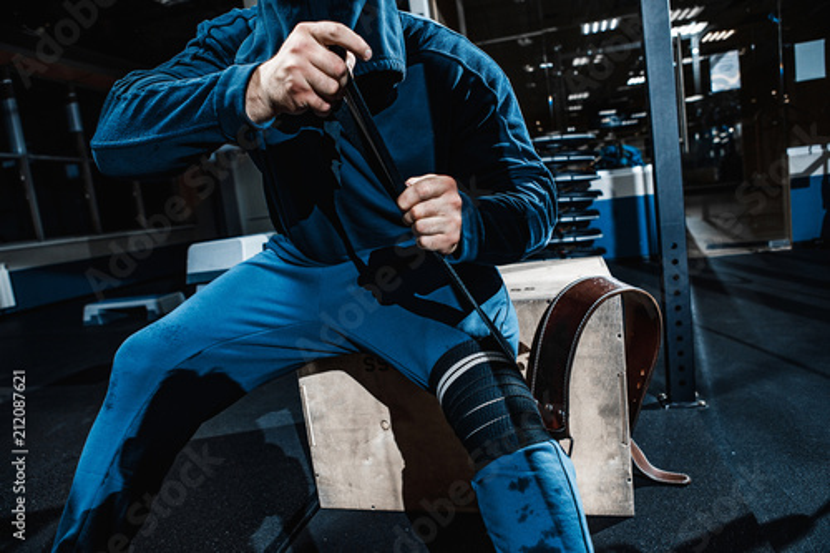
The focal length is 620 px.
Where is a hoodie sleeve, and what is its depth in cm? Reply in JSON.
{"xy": [497, 168], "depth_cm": 103.7}
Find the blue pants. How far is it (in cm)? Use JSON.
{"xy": [274, 346], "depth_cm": 104.1}
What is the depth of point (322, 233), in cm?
102.4
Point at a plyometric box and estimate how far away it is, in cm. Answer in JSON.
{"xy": [419, 440], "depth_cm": 135.0}
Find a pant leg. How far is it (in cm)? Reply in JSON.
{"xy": [188, 387], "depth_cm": 99.2}
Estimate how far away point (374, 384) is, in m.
1.34
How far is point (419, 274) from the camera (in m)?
0.98
